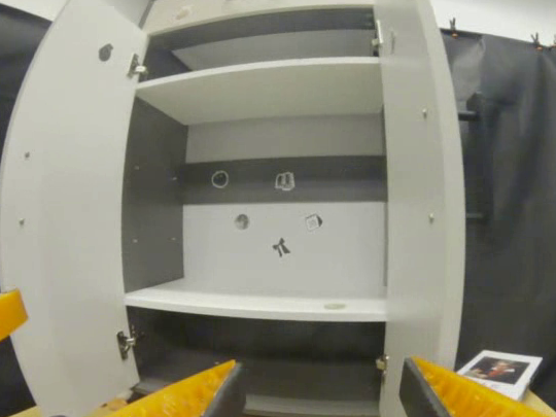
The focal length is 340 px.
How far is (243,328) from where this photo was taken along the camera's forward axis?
745 millimetres

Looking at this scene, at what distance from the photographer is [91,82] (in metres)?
0.458

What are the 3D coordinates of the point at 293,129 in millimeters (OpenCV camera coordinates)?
(36, -221, 789)

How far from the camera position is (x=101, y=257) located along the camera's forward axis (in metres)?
0.503

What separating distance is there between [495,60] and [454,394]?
1316 mm

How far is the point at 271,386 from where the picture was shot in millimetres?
524

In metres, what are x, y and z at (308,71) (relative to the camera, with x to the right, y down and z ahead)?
(0.048, -0.280, 0.546)

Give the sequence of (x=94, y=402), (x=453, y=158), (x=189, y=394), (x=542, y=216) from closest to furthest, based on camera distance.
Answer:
(x=189, y=394) → (x=453, y=158) → (x=94, y=402) → (x=542, y=216)

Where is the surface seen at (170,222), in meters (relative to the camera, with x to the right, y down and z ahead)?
(-0.258, 0.035, 0.760)

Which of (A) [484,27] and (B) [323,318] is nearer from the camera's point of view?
(B) [323,318]

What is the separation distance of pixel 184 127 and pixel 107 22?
16.03 inches

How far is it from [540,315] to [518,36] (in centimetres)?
126.7

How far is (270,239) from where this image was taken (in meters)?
0.779

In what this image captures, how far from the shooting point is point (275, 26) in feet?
2.022

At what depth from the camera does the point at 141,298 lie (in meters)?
0.539

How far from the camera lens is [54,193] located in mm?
404

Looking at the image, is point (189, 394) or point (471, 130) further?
point (471, 130)

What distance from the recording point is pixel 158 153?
0.702 meters

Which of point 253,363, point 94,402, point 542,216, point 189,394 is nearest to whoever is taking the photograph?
point 189,394

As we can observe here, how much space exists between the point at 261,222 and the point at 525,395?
0.811 meters

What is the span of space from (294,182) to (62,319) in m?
0.588

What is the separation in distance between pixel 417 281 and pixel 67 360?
1.637 feet
